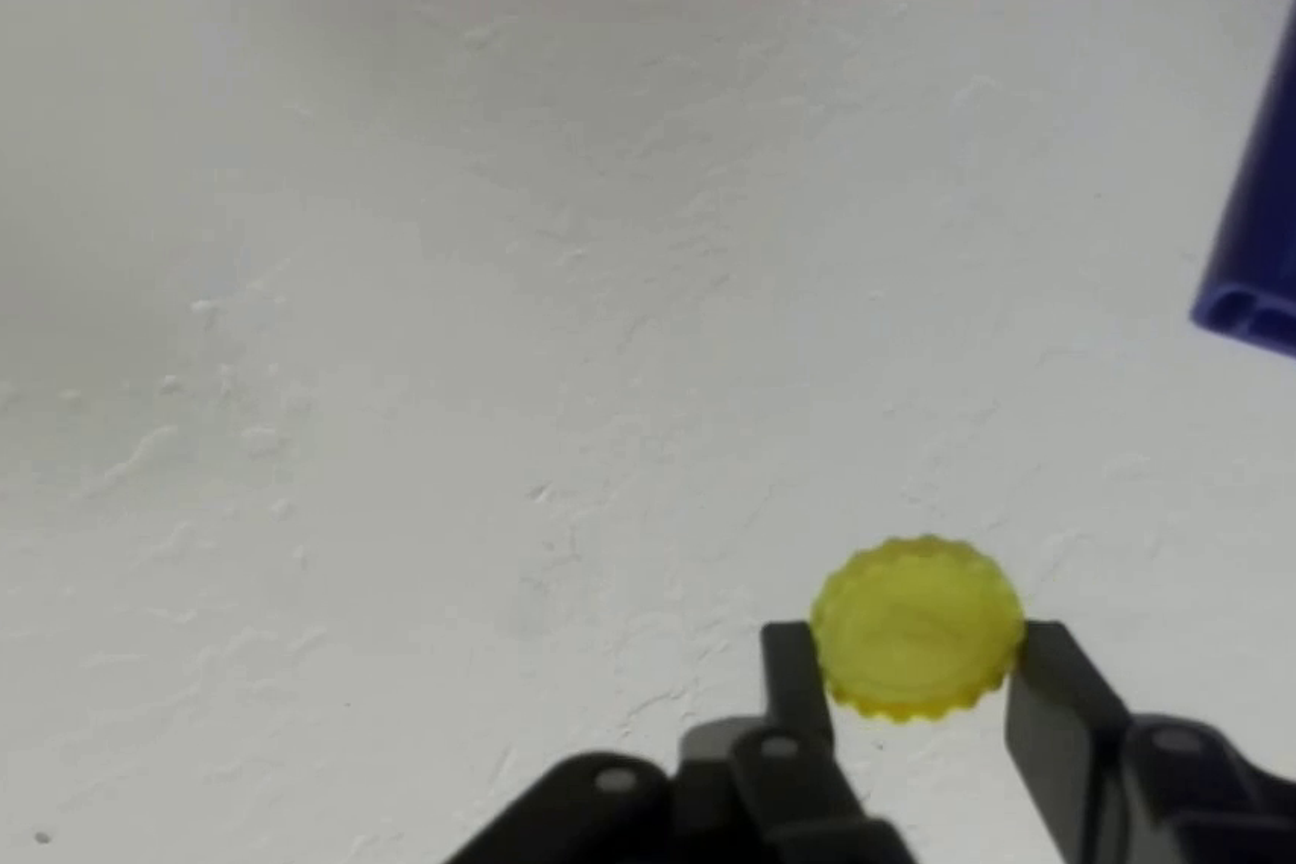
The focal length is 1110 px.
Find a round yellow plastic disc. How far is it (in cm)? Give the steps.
Position in the image: (918, 611)
Edge pixels: (889, 542), (946, 713)
Size in the image = sqrt((946 - 889)^2 + (713 - 542)^2) = 180 px
Actual size: about 2.8 cm
Depth = focal length * actual size / size in the image = 1110 * 2.8 / 180 = 17.3 cm
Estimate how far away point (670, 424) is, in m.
0.28
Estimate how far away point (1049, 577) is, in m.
0.35
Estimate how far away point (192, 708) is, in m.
0.23
